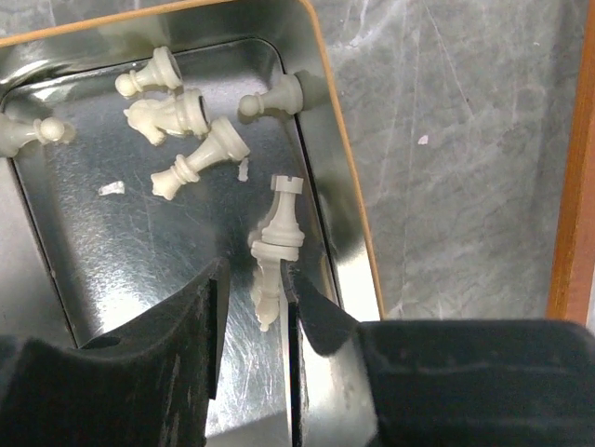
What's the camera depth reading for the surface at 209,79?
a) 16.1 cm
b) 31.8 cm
a
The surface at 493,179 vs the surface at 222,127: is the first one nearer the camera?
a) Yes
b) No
b
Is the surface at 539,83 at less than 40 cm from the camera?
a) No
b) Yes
b
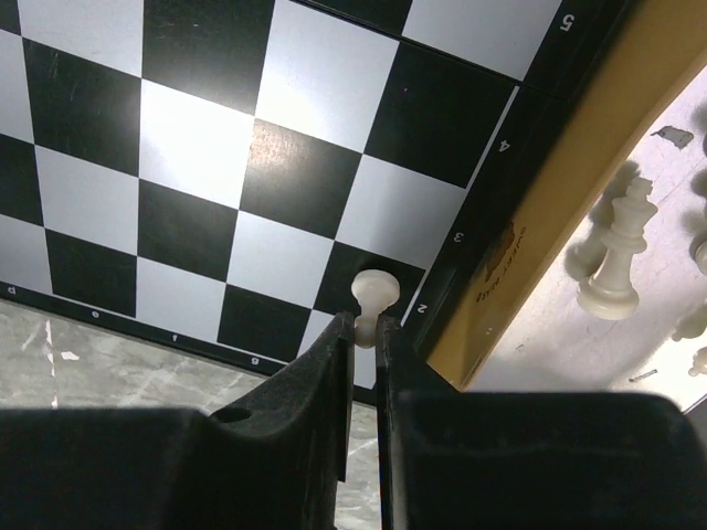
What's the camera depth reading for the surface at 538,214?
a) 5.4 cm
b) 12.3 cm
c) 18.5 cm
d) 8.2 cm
b
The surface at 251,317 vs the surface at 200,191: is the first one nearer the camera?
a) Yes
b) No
b
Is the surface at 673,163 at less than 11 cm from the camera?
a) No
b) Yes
a
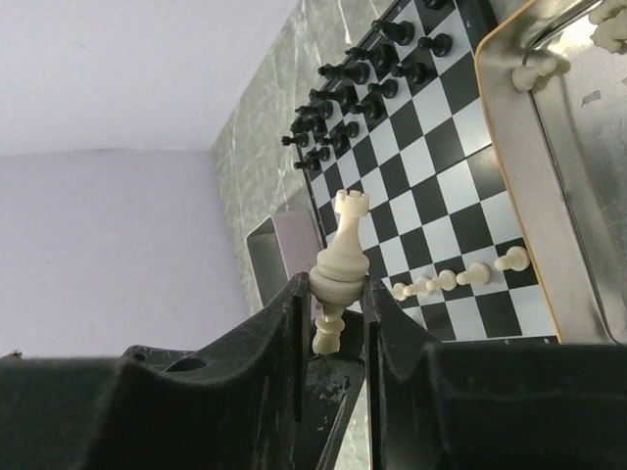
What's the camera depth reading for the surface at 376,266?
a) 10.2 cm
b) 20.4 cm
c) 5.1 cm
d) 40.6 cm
d
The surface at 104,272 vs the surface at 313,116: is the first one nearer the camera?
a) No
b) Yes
a
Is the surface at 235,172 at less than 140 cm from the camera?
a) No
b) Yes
b
